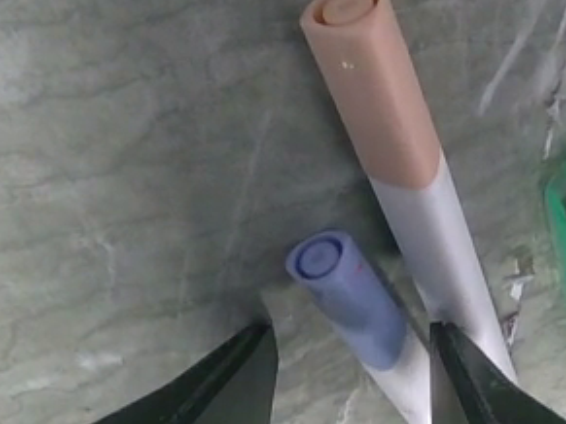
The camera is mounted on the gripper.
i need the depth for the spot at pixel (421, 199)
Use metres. 0.120 m
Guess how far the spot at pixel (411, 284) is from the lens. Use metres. 0.146 m
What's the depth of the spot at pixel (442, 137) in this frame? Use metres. 0.124 m
